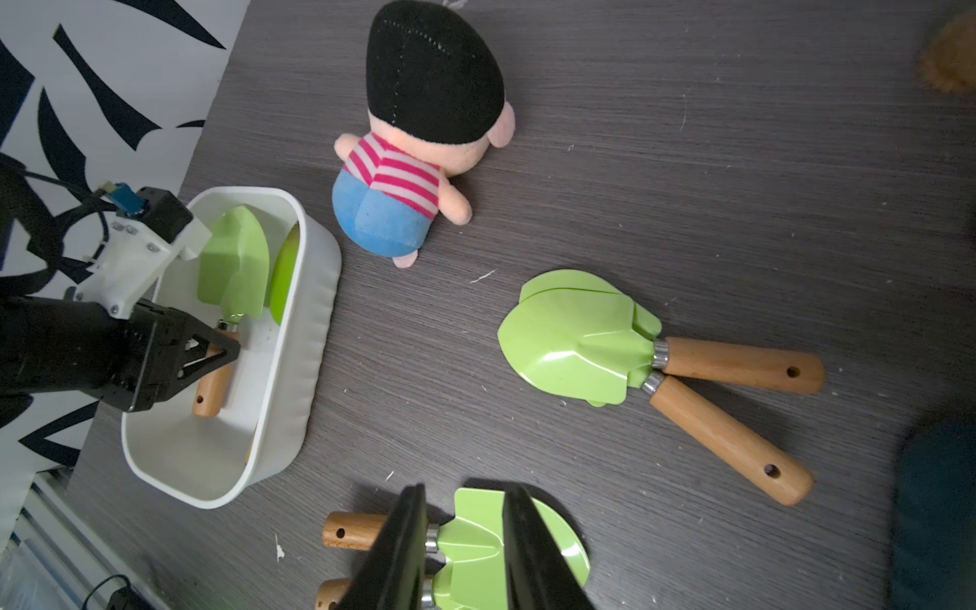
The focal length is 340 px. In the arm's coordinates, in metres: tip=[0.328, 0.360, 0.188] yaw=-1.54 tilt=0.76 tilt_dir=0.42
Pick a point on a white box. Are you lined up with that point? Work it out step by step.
White box: at (317, 317)
Where the gripper would land if it went straight down: (552, 435)
Error right in the picture ≈ -0.196 m
Error up in the picture ≈ 0.087 m
Picture right, in the arm's axes = (cos(yaw), sin(yaw)) = (cos(-1.54), sin(-1.54)) = (0.031, -1.000)
Picture up, in the arm's axes = (-sin(yaw), cos(yaw)) = (1.000, 0.031)
Move = error right × picture right + error up × picture up = -0.196 × (0.031, -1.000) + 0.087 × (1.000, 0.031) = (0.081, 0.199) m
New position = tip + move = (0.328, 0.360) + (0.081, 0.199) = (0.409, 0.559) m
Distance to move = √(0.081² + 0.199²) = 0.215 m
Lined up (within 0.02 m)? 0.215 ≥ 0.02, so no
